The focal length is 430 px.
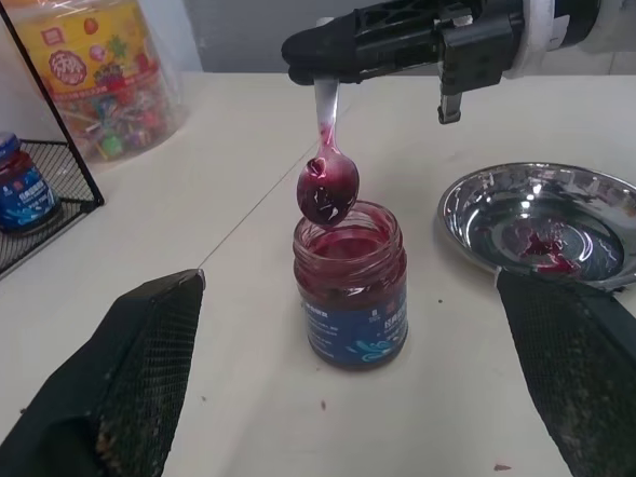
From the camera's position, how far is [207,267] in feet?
1.064

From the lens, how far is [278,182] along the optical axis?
41.3cm

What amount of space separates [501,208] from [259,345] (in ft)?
0.653

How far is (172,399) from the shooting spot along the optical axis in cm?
7.8

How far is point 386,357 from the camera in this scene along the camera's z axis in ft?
0.752

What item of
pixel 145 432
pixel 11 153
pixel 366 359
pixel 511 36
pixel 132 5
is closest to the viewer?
pixel 145 432

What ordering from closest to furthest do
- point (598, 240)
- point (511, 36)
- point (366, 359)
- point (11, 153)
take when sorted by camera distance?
point (511, 36) → point (366, 359) → point (598, 240) → point (11, 153)

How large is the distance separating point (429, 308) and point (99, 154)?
429mm

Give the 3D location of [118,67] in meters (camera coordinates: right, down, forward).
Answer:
(-0.219, -0.188, 0.467)

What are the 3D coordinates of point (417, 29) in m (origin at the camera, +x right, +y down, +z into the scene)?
(0.042, -0.089, 0.184)

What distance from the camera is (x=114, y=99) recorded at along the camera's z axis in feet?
1.577

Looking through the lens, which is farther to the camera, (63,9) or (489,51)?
(63,9)

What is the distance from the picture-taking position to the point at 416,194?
362mm

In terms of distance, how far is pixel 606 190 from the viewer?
29.2 cm

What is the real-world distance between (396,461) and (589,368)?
148 millimetres

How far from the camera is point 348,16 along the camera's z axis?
19.3cm

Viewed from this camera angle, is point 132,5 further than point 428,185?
Yes

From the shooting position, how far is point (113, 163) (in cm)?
51.2

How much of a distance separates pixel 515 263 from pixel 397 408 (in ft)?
0.415

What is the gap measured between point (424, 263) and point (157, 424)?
9.60 inches

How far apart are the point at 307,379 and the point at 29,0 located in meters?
0.445

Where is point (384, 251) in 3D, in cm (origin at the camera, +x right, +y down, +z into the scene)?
(3.0, 0.6, 19.2)

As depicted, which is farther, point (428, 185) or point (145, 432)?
point (428, 185)
